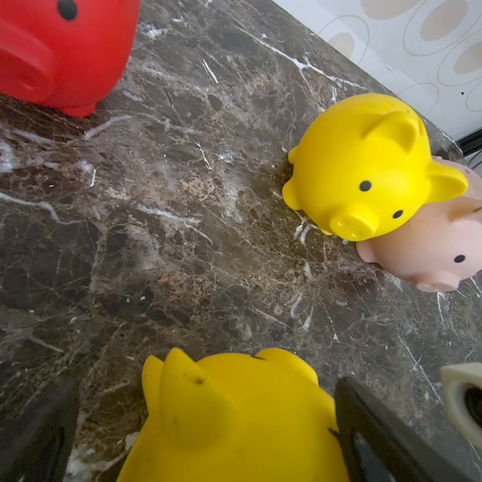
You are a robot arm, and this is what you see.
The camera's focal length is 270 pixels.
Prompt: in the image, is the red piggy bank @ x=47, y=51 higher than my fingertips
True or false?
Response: true

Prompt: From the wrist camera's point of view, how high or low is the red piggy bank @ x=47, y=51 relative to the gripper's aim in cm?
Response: up by 10.4 centimeters

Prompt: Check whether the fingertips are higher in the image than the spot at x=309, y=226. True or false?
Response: false

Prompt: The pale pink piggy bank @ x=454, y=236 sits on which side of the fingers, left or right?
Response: right

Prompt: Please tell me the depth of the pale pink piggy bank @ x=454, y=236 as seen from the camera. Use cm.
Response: about 22.2 centimeters

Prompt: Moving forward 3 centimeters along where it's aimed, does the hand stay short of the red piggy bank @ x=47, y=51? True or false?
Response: true

